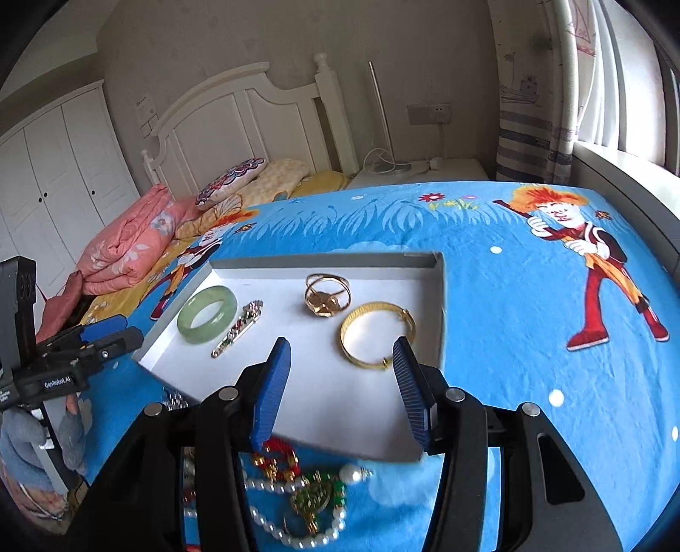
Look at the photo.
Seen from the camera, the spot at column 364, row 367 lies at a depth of 18.2 cm.
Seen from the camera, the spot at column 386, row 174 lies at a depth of 94.0 cm.
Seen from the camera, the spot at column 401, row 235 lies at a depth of 31.0 cm.
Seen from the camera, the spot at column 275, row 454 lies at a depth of 14.3 cm.
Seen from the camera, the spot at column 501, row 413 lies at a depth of 6.9 cm.
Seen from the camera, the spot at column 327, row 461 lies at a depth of 13.7 cm.
